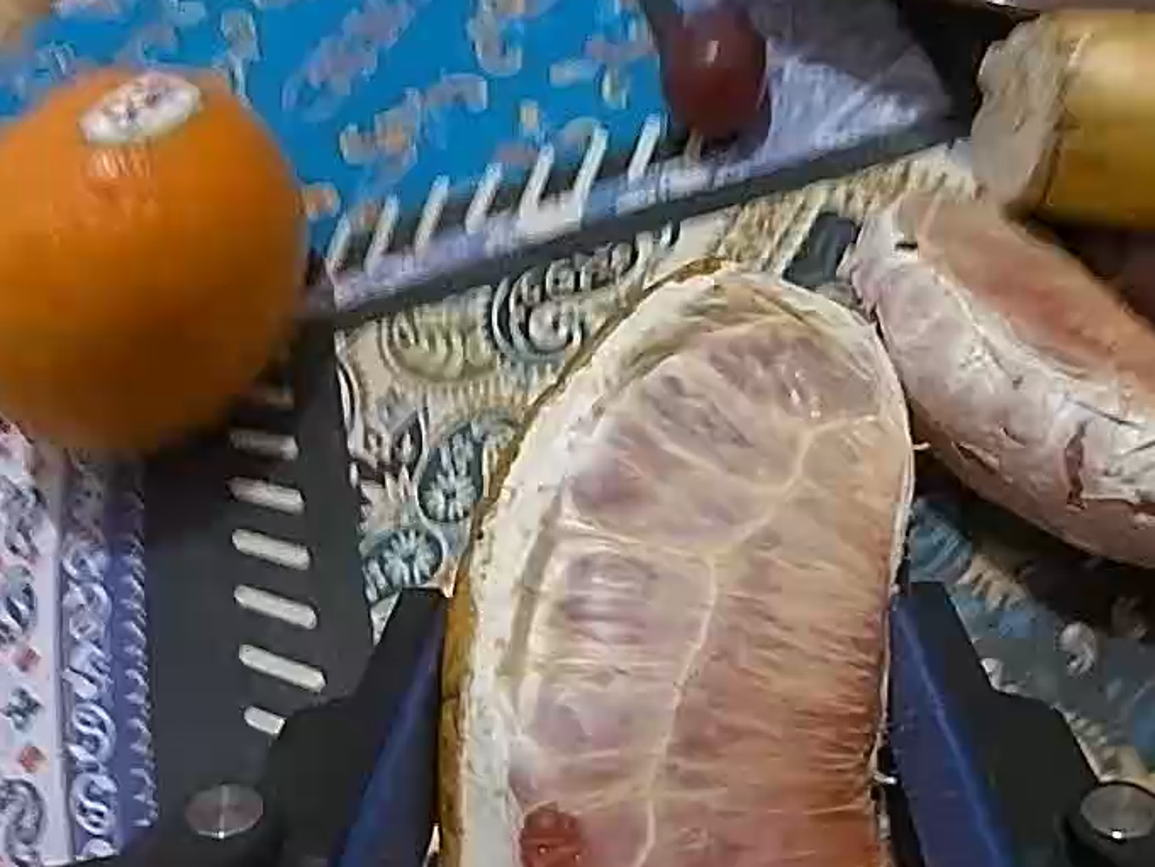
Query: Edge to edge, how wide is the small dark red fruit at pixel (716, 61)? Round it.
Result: Roughly 2 centimeters
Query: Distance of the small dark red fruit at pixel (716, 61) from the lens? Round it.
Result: Roughly 18 centimeters
